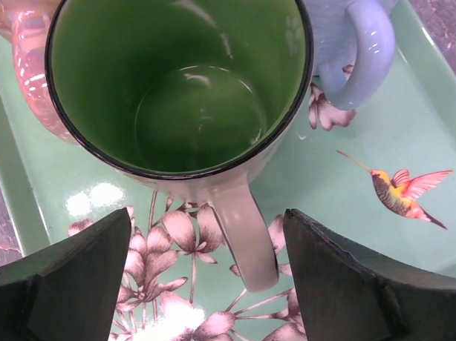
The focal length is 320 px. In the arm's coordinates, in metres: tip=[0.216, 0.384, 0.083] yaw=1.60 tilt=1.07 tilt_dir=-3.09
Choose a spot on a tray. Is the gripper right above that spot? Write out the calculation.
Tray: at (417, 130)
Going straight down, the gripper lands at: (211, 222)
Gap right in the image: about 0.143 m
Gap up in the image: about 0.063 m
Image right, in the arm's axes = (cos(yaw), sin(yaw)) = (cos(1.60), sin(1.60)) = (-0.029, 1.000)
Image up, in the arm's axes = (-sin(yaw), cos(yaw)) = (-1.000, -0.029)
Move = gap right * image right + gap up * image up = 0.143 * (-0.029, 1.000) + 0.063 * (-1.000, -0.029) = (-0.067, 0.141) m
Target = tip + move = (0.216, 0.384) + (-0.067, 0.141) = (0.149, 0.525) m
Distance to move = sqrt((-0.067)^2 + 0.141^2) = 0.156 m
Lined up (within 0.02 m)? 0.156 >= 0.02, so no
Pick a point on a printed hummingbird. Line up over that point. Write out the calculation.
Printed hummingbird: at (399, 190)
Going straight down, the gripper lands at: (211, 222)
Gap right in the image: about 0.128 m
Gap up in the image: about 0.021 m
Image right, in the arm's axes = (cos(yaw), sin(yaw)) = (cos(1.60), sin(1.60)) = (-0.029, 1.000)
Image up, in the arm's axes = (-sin(yaw), cos(yaw)) = (-1.000, -0.029)
Move = gap right * image right + gap up * image up = 0.128 * (-0.029, 1.000) + 0.021 * (-1.000, -0.029) = (-0.025, 0.127) m
Target = tip + move = (0.216, 0.384) + (-0.025, 0.127) = (0.191, 0.511) m
Distance to move = sqrt((-0.025)^2 + 0.127^2) = 0.129 m
Lined up before moving (within 0.02 m)? 0.129 >= 0.02, so no
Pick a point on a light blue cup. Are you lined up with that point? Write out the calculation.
Light blue cup: at (351, 26)
Going straight down, the gripper lands at: (211, 222)
Gap right in the image: about 0.078 m
Gap up in the image: about 0.102 m
Image right, in the arm's axes = (cos(yaw), sin(yaw)) = (cos(1.60), sin(1.60)) = (-0.029, 1.000)
Image up, in the arm's axes = (-sin(yaw), cos(yaw)) = (-1.000, -0.029)
Move = gap right * image right + gap up * image up = 0.078 * (-0.029, 1.000) + 0.102 * (-1.000, -0.029) = (-0.104, 0.075) m
Target = tip + move = (0.216, 0.384) + (-0.104, 0.075) = (0.112, 0.459) m
Distance to move = sqrt((-0.104)^2 + 0.075^2) = 0.128 m
Lined up (within 0.02 m)? 0.128 >= 0.02, so no
